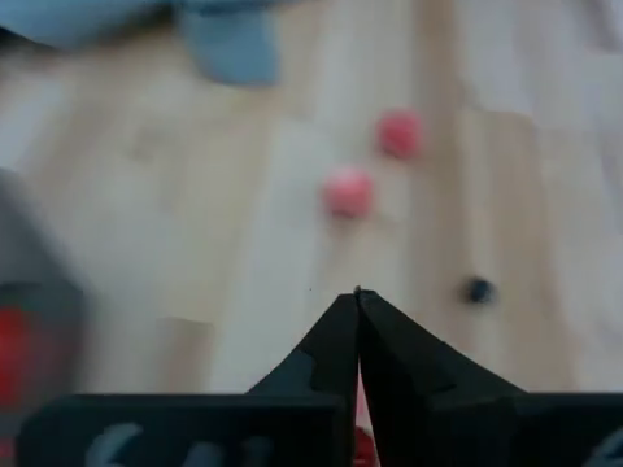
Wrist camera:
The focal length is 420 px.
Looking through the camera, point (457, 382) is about 60 mm away.
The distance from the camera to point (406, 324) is 84 mm.
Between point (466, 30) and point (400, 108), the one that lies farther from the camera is point (466, 30).
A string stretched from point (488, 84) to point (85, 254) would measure 297 mm.
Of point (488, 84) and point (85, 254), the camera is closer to point (85, 254).
